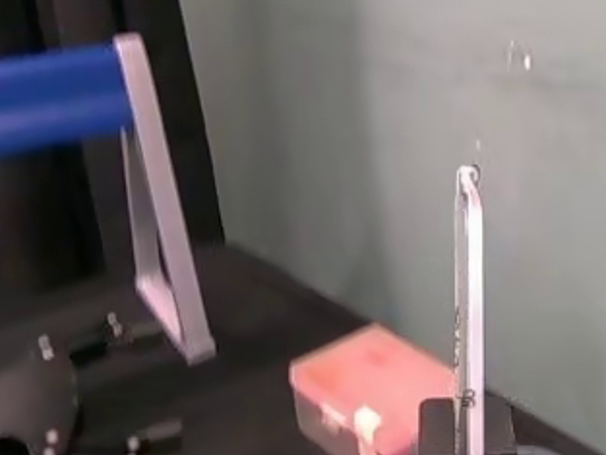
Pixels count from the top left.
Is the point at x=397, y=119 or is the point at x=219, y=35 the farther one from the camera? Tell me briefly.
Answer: The point at x=219, y=35, I'd say.
